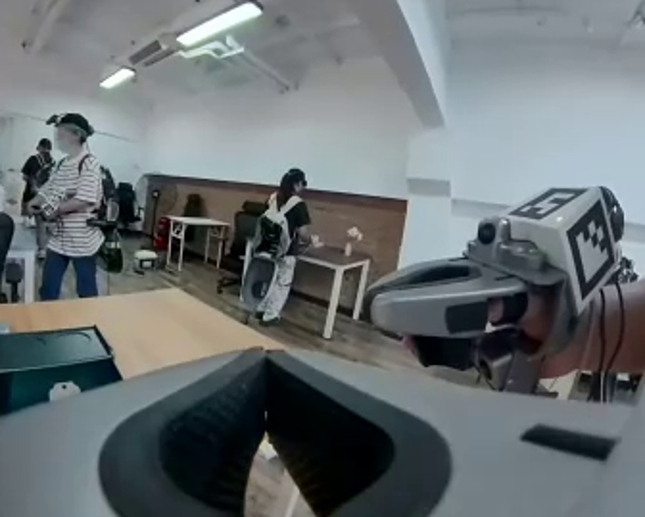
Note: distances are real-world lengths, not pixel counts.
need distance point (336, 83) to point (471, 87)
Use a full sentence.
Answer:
A string stretched from point (336, 83) to point (471, 87) would measure 5.3 feet.
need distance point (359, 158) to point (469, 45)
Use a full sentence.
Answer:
A string stretched from point (359, 158) to point (469, 45) would measure 5.7 feet.
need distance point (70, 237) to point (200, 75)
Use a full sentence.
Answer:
A string stretched from point (70, 237) to point (200, 75) would measure 12.2 feet.
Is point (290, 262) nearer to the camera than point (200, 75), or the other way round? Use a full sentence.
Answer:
Of point (290, 262) and point (200, 75), the one nearer the lens is point (290, 262).
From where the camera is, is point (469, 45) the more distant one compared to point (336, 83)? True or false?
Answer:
False
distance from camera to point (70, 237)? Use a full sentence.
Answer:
Along the camera's viewing axis, point (70, 237) is 4.7 feet out.
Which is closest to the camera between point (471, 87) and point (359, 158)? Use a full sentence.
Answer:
In the comparison between point (471, 87) and point (359, 158), the closer to the camera is point (471, 87).
